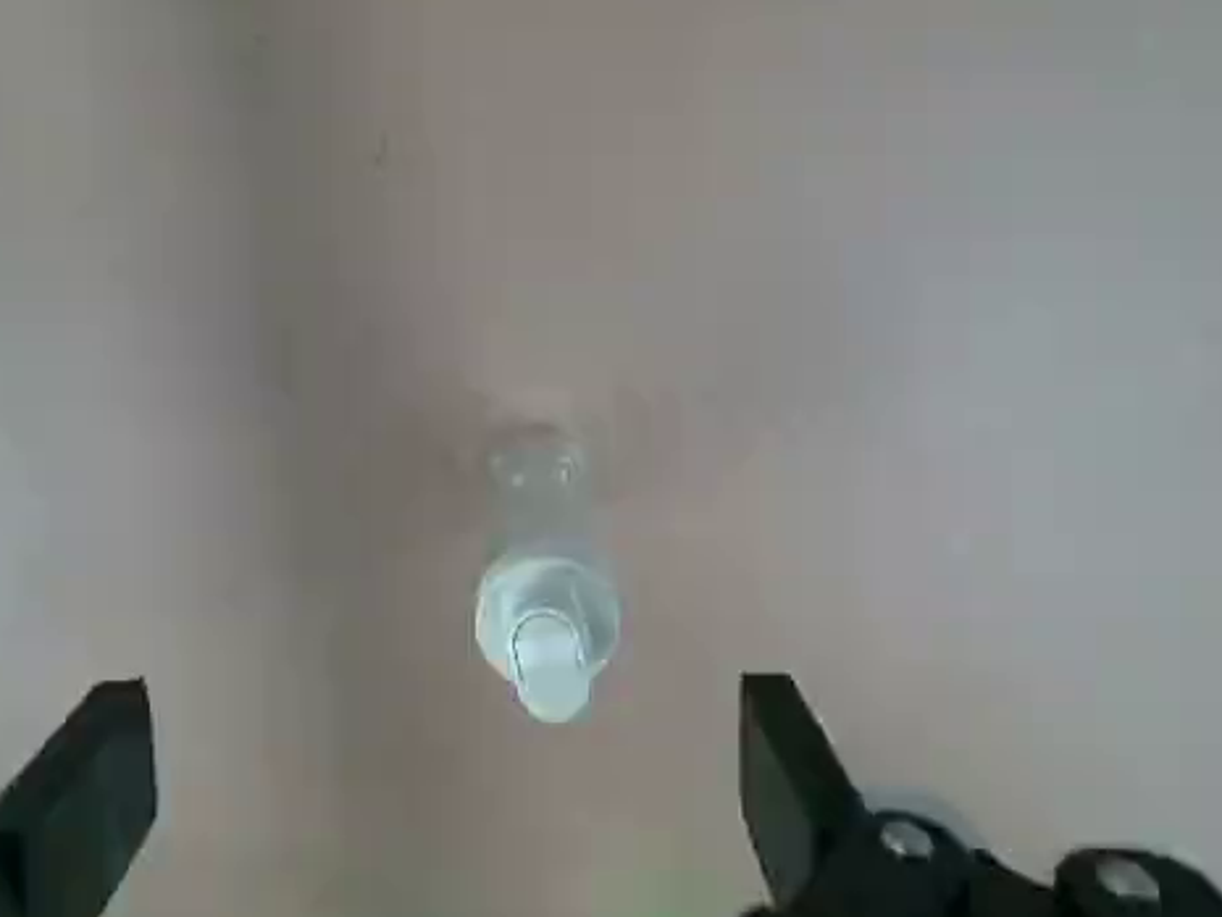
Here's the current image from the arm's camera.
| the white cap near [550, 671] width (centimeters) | 2.8 |
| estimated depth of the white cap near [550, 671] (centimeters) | 39.6 |
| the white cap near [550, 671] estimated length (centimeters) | 4.3 |
